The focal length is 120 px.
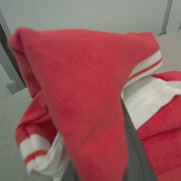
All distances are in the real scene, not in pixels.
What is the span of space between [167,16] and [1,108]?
116.9 centimetres

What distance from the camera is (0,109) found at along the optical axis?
277 mm

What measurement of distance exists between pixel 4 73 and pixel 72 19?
13.94 inches

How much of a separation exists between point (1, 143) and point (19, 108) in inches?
2.60

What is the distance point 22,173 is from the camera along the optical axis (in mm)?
160

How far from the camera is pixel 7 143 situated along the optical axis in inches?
7.88

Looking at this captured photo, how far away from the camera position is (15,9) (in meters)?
0.439

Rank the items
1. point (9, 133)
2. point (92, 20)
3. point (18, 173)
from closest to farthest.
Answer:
1. point (18, 173)
2. point (9, 133)
3. point (92, 20)

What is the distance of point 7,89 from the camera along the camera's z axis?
0.561 metres

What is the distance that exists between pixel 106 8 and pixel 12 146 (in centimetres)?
66.5

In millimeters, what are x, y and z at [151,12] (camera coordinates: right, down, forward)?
(412, -533, 771)

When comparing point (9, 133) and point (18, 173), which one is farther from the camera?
point (9, 133)

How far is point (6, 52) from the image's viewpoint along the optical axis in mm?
496

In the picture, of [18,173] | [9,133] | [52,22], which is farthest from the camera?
[52,22]

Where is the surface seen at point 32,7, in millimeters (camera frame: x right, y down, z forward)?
(-204, -294, 459)

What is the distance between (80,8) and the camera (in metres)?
0.537

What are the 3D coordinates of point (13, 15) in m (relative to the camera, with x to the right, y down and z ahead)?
(-0.260, -0.252, 0.445)

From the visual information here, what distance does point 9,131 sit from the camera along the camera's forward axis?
0.711 feet

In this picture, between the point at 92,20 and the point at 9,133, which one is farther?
the point at 92,20

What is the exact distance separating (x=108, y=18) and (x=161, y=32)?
1.950ft

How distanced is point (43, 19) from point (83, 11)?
178mm

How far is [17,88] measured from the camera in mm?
574
